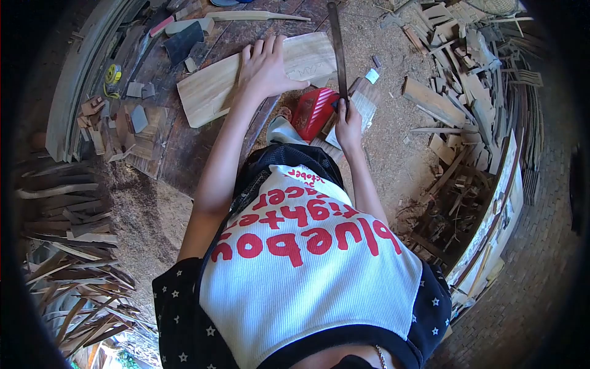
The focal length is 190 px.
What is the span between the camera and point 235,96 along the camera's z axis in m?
0.269

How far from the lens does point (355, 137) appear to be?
36.4 cm

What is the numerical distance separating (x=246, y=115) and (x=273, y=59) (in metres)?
0.108

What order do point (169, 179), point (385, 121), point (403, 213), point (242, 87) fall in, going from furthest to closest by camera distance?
point (403, 213) > point (385, 121) > point (169, 179) > point (242, 87)

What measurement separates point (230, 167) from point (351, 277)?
9.06 inches

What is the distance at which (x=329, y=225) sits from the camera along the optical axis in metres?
0.199

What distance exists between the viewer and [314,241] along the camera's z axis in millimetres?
182

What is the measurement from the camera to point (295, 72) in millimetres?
300

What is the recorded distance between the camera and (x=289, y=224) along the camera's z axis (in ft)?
0.654

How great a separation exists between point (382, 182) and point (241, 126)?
1.355m

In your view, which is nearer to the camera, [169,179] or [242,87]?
[242,87]

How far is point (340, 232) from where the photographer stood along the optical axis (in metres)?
0.190

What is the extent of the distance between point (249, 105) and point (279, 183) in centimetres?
13.1

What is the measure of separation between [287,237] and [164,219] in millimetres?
1495

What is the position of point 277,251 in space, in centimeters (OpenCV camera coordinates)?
(-2.0, 6.1, 17.2)

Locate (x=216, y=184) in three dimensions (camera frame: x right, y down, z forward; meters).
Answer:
(-0.123, -0.004, 0.267)

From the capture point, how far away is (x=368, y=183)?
373 mm

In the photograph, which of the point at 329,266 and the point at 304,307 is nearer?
the point at 304,307

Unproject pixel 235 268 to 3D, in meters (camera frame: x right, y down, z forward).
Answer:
(-0.058, 0.075, 0.156)

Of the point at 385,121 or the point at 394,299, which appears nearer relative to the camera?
the point at 394,299

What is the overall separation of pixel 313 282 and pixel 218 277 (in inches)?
3.48

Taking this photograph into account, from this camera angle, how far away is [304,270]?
0.537ft

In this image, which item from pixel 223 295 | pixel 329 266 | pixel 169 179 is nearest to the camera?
pixel 223 295
